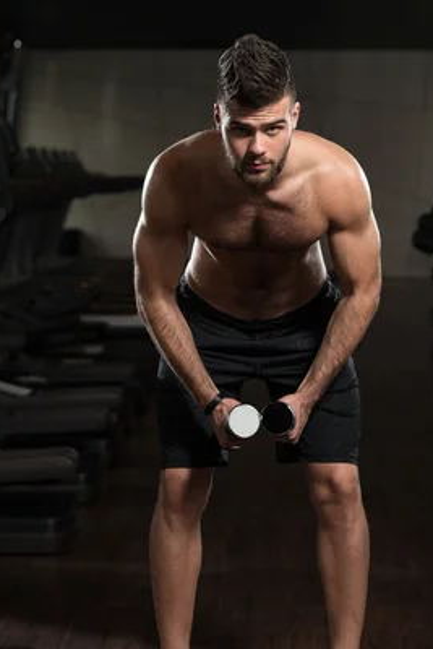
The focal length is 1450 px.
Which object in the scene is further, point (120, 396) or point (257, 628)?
point (120, 396)

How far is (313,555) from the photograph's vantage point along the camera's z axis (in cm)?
375

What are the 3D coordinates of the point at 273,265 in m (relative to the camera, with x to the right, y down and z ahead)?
(0.10, -0.11, 2.58)

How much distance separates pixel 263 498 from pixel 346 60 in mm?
10150

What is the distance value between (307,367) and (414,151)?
11579 mm

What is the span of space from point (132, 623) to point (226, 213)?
3.71 ft

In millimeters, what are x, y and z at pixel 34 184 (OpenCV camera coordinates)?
(-721, -557, 5777)

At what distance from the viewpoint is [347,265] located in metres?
2.48

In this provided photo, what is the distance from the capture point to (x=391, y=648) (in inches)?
118

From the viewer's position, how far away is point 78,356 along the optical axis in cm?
645

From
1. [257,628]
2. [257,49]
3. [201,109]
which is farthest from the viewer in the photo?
[201,109]

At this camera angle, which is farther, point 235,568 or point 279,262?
point 235,568

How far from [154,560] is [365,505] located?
1762mm

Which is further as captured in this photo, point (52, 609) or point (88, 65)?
point (88, 65)

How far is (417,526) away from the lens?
4.04 meters

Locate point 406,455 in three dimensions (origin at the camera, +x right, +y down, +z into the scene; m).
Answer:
(0.67, 0.46, 5.11)

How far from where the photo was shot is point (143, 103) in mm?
14130

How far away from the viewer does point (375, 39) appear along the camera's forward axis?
13.1 meters

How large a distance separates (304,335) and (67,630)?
953 mm

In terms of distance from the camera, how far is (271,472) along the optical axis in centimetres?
480

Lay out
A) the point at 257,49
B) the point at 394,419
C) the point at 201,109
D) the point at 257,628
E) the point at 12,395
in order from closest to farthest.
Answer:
the point at 257,49 < the point at 257,628 < the point at 12,395 < the point at 394,419 < the point at 201,109

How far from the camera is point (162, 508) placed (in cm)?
265

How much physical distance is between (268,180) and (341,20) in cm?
946
